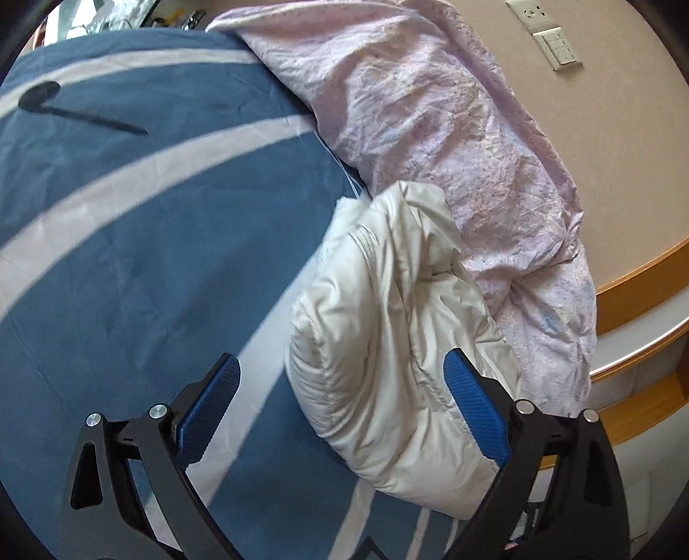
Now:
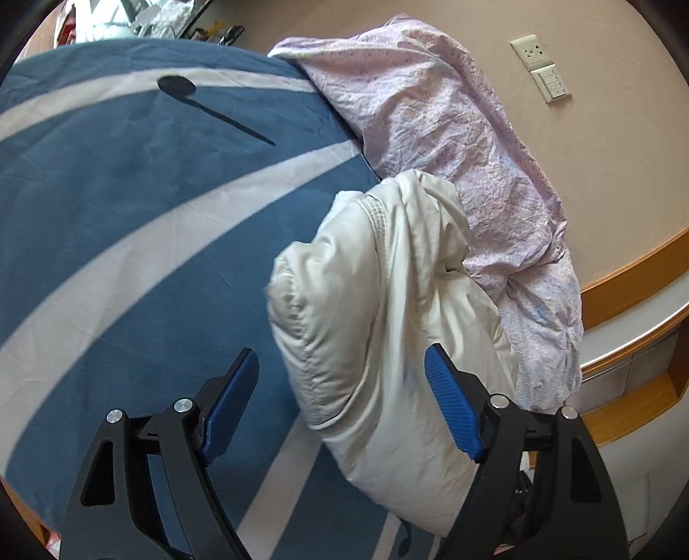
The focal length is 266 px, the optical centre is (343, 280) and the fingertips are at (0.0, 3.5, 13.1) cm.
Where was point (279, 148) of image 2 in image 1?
[153, 137]
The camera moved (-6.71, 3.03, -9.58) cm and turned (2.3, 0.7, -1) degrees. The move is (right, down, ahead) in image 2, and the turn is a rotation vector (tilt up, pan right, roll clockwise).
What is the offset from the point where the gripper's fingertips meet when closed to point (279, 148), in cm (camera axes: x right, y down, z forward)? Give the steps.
Same point in image 1: (153, 137)
Lens distortion: too large to triangulate
Depth ≈ 22.1 cm
Right of the camera ≈ -6.0 cm
Down from the camera ≈ -12.3 cm
Offset = (right, down, depth) − fingertips = (-6.0, -12.3, 22.1) − (0.0, 3.5, 13.1) = (-6.0, -15.8, 9.0) cm
Would closing now pinch that exact spot? no
